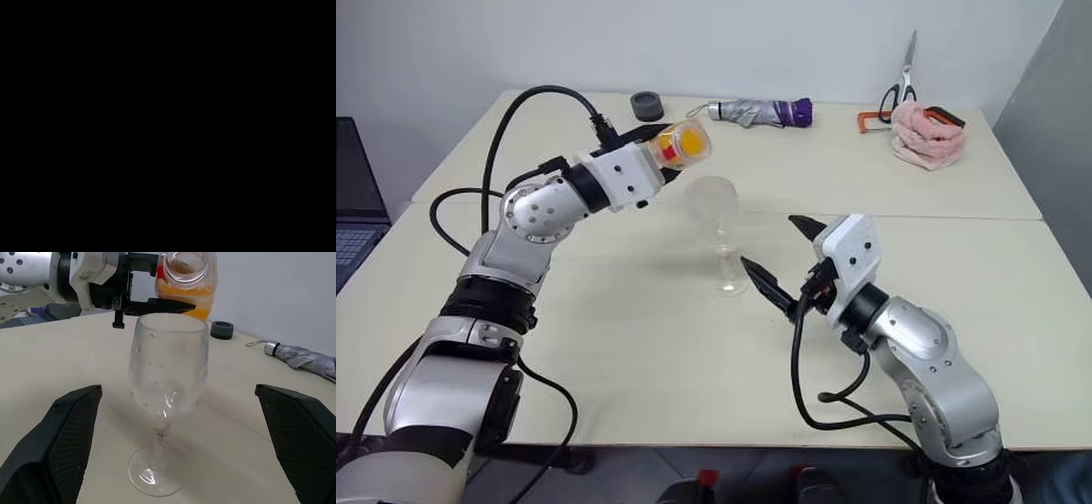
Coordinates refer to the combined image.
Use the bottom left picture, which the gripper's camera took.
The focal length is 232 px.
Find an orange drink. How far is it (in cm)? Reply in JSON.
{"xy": [184, 293], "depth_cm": 22.6}
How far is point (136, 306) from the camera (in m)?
0.24
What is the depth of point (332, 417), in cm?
6.8
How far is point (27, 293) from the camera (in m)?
0.24
